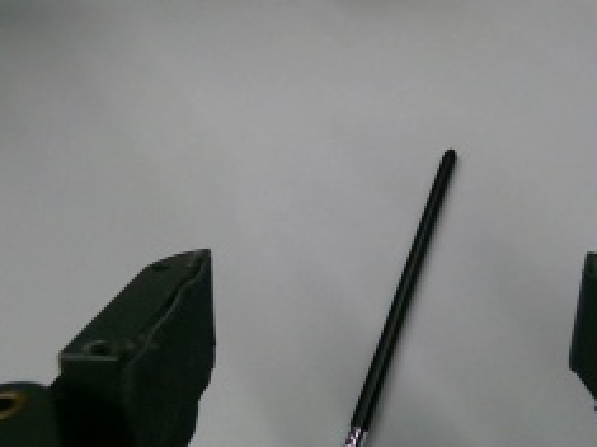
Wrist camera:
What's the distance to point (x=217, y=422) from the camera position? In mm, please. A rough figure will do. Tell me briefly.
The depth of point (x=217, y=422) is 173mm.
What's the distance to point (x=395, y=288) from the camera position? In mm, please. A rough figure will do. Tell me briefly.
The depth of point (x=395, y=288) is 188mm.
What's the distance to point (x=19, y=278) from the camera position? In mm, please. A rough figure will do. Tell me briefly.
The depth of point (x=19, y=278) is 223mm.
What's the distance to point (x=328, y=422) from the camera position? In mm, please. A rough figure will do. Tell me briefly.
The depth of point (x=328, y=422) is 166mm.
